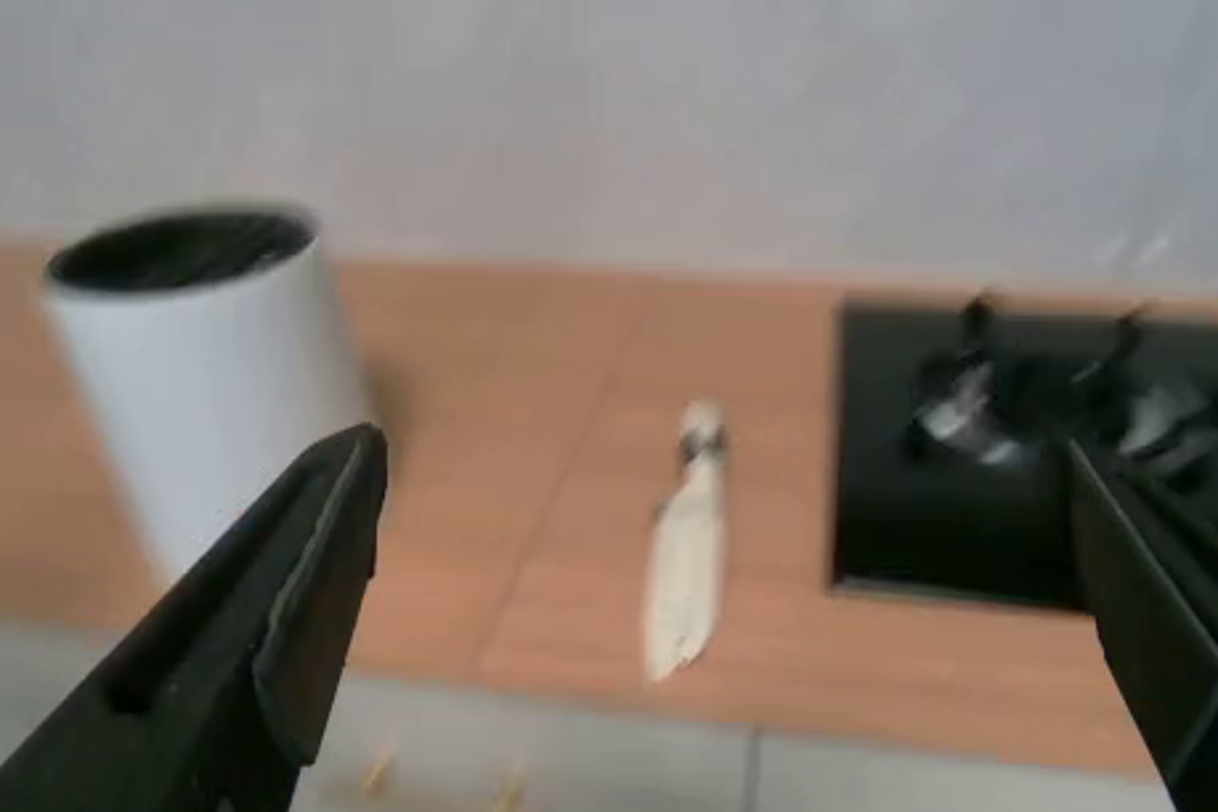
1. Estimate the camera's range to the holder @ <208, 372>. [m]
Around 0.446 meters
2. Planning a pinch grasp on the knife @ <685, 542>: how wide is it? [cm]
Around 4.4 centimeters
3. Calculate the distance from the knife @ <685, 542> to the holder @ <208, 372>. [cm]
Around 27.4 centimeters
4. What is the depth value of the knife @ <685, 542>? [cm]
Around 50.8 centimeters
